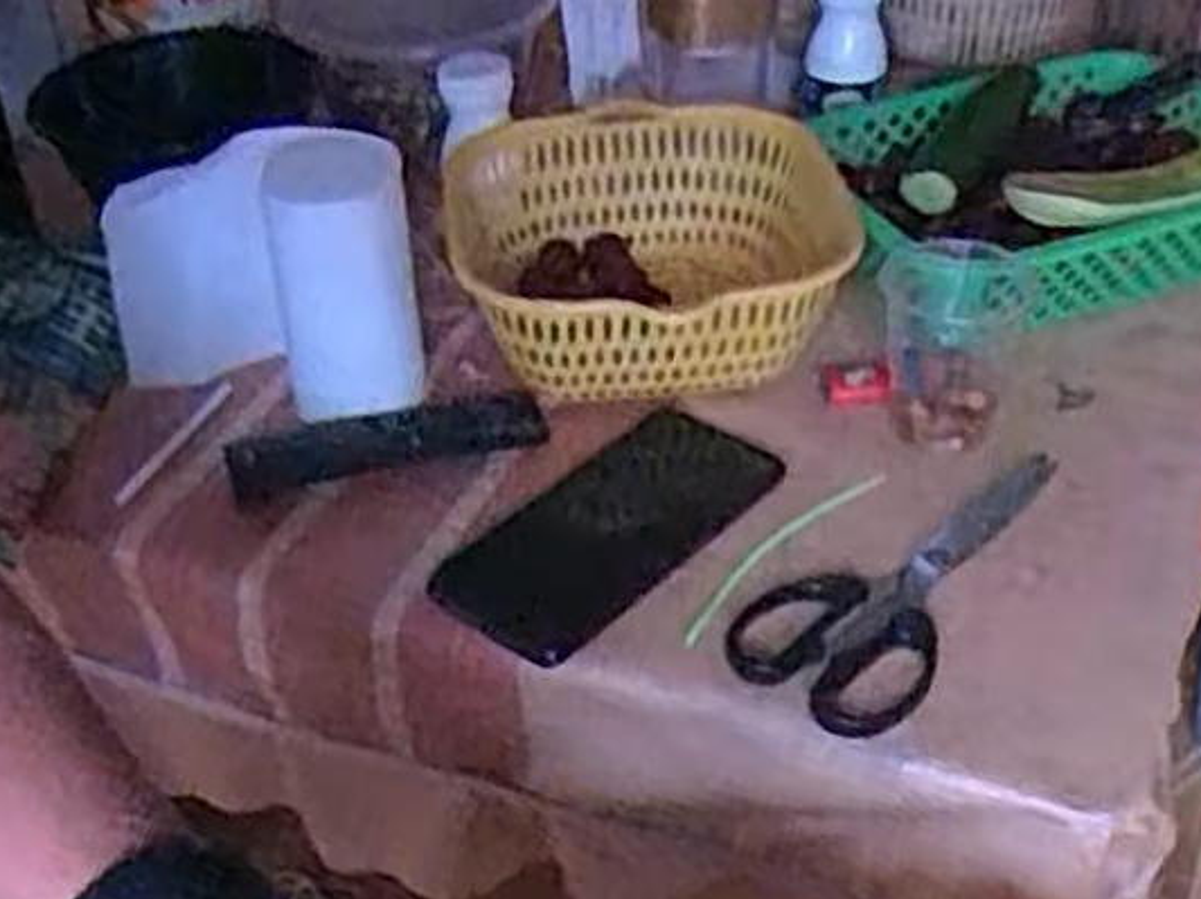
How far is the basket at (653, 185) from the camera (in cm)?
79.9
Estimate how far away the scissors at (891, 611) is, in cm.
66.3
